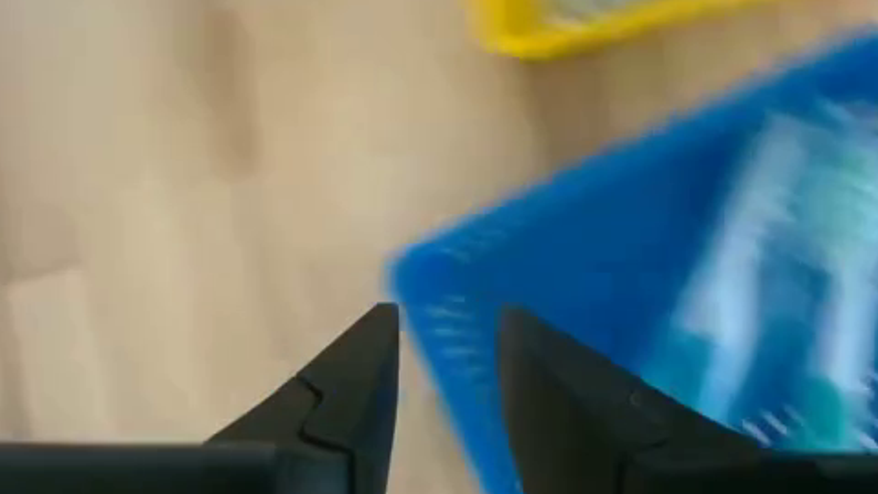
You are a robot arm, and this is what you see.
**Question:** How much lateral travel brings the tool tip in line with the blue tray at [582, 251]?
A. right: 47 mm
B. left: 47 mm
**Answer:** A

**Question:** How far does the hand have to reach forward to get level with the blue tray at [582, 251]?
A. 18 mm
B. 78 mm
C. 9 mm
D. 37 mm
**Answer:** B

